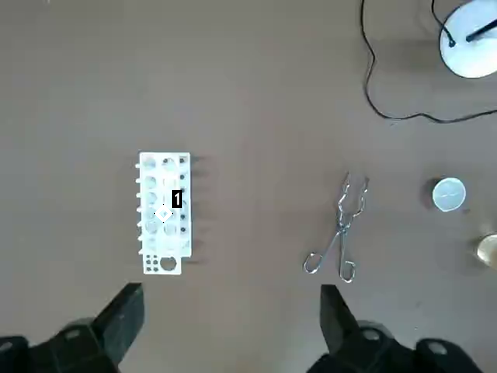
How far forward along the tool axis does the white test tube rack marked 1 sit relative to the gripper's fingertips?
379 mm
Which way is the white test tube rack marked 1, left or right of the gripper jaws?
Left
